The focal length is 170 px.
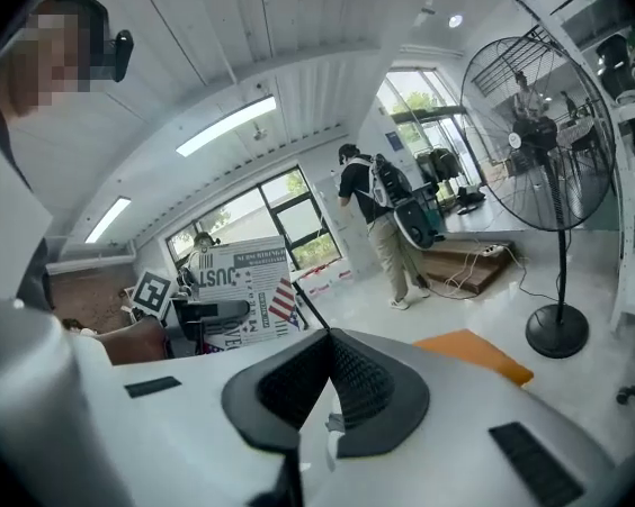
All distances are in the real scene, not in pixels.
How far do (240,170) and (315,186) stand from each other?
1.655 m

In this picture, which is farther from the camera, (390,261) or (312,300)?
(312,300)

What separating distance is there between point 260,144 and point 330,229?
85.90 inches

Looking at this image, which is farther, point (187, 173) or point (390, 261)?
point (187, 173)

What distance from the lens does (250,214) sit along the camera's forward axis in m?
3.564

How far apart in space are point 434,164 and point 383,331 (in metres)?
3.675

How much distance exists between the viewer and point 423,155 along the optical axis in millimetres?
3088

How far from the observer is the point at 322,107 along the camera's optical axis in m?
2.288

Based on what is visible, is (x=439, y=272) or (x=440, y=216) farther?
(x=440, y=216)

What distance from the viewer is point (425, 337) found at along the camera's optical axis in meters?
1.101

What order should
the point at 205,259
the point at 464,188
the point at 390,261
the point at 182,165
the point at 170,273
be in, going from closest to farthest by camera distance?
1. the point at 205,259
2. the point at 390,261
3. the point at 182,165
4. the point at 464,188
5. the point at 170,273

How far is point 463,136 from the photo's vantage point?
344.4 centimetres

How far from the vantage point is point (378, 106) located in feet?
10.271

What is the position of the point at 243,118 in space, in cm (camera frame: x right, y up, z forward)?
(-82.3, 145.7, 146.7)

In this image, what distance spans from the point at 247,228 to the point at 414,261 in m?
3.300

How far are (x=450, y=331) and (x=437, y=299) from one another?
0.474 metres

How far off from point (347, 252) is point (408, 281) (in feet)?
3.754

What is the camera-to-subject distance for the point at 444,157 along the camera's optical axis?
9.031 ft

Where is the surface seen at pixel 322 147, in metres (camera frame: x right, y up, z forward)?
(0.088, 2.240, 3.219)

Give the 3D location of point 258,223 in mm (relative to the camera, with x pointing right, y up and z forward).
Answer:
(-1296, 657, 3585)

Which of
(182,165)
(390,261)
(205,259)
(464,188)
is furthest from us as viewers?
(464,188)

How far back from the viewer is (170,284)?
0.214m

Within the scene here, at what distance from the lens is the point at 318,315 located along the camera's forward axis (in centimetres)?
190.3
